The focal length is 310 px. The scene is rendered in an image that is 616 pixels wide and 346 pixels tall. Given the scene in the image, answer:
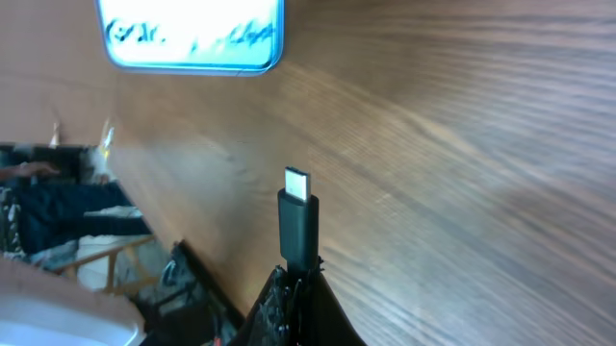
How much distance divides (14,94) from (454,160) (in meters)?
0.80

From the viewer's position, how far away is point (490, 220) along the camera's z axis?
0.26 meters

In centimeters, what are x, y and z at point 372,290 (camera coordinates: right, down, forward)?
(7.2, 12.7, 33.2)

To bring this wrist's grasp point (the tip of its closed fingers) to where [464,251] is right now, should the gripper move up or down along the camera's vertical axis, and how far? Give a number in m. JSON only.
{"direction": "down", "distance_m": 0.036}

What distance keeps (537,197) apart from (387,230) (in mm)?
131

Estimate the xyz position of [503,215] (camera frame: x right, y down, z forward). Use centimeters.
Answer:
(16.2, 3.6, 25.4)

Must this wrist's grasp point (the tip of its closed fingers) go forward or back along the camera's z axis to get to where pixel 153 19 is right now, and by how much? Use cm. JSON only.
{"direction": "forward", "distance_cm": 2.1}

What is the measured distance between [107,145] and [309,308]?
876 millimetres

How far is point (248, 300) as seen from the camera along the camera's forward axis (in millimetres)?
461

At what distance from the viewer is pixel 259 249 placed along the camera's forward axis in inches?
17.43

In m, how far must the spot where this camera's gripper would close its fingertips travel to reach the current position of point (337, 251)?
0.27

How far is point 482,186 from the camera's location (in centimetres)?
26.3

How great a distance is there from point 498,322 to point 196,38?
0.30 metres

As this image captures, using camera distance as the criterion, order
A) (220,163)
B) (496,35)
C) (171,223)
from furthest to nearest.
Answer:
1. (171,223)
2. (220,163)
3. (496,35)

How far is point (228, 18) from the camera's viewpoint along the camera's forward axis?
111mm

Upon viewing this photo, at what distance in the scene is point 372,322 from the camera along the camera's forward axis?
1.094ft

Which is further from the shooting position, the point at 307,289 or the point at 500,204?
the point at 500,204

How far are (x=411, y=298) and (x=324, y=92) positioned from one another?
0.24 metres

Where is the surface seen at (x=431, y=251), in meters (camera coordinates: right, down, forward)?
(0.118, 0.075, 0.292)

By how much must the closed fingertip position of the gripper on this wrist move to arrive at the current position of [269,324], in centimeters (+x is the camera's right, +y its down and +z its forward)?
(-0.7, -0.4, -3.3)

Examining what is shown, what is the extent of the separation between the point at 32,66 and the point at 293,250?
0.79m

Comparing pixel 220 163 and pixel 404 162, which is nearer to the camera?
pixel 404 162

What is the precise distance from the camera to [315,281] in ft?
0.27

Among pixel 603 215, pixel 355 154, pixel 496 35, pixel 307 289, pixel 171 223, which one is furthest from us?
pixel 171 223

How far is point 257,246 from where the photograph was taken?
1.457 ft

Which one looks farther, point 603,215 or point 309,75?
point 309,75

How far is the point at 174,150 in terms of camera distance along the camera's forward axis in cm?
58.1
